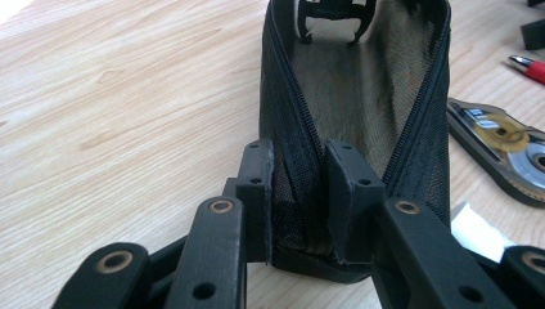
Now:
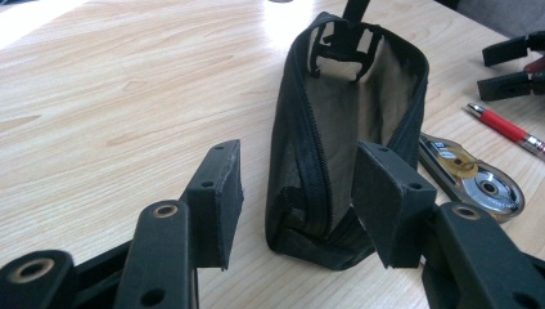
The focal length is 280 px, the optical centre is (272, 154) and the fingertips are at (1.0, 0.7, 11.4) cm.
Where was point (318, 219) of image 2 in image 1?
[321, 237]
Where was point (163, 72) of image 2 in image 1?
[142, 57]
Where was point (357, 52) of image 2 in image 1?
[354, 5]
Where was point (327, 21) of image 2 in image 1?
out of view
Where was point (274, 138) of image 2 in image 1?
[262, 129]
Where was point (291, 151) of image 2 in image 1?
[278, 148]
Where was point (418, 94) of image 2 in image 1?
[439, 48]
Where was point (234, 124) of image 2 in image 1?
[224, 110]
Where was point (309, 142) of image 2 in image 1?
[298, 133]
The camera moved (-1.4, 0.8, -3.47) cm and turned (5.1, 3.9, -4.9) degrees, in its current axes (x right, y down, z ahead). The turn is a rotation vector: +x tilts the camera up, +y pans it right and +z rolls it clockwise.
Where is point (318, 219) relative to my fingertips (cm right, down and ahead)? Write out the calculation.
Same point in image 1: (321, 237)
Lens distortion: small
With the camera's turn undone = (321, 237) rotated by (-5.1, -3.9, 4.9) degrees = (294, 267)
Parallax in y = 267 − 219 = 48 px
Pixels from centre = 267 − 154 = 113 px
Depth = (focal length × move down − pixels from centre × move ahead) / parallax = (280 × 0.8 − 113 × (-3.47)) / 48 = (224 − (-392.11)) / 48 = 616.11 / 48 = 12.8 cm
Right of the camera = (x − centre x) × depth / focal length = (318 − 272) × 12.8 / 280 = 2.1 cm
Down from the camera = (y − centre y) × depth / focal length = (219 − 154) × 12.8 / 280 = 3.0 cm
Offset = (right, down, depth) − fingertips = (2.1, 3.0, 12.8) − (1.0, 0.7, 11.4) = (1.1, 2.3, 1.4) cm
Between the fingers? no
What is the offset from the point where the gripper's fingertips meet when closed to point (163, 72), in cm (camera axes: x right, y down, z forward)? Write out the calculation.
Same point in image 1: (142, 57)
Lens distortion: small
With the camera's turn undone = (142, 57) rotated by (-5.1, -3.9, 4.9) degrees = (130, 70)
Parallax in x = 130 − 163 = -33 px
Pixels from centre = 130 − 272 = -142 px
Depth = (focal length × move right − pixels from centre × move ahead) / parallax = (280 × (-1.4) − (-142) × (-3.47)) / (-33) = (-392 − 492.74) / (-33) = -884.74 / (-33) = 26.8 cm
Right of the camera = (x − centre x) × depth / focal length = (163 − 272) × 26.8 / 280 = -10.4 cm
Down from the camera = (y − centre y) × depth / focal length = (72 − 154) × 26.8 / 280 = -7.8 cm
Offset = (right, down, depth) − fingertips = (-10.4, -7.8, 26.8) − (1.0, 0.7, 11.4) = (-11.4, -8.5, 15.4) cm
Between the fingers? no
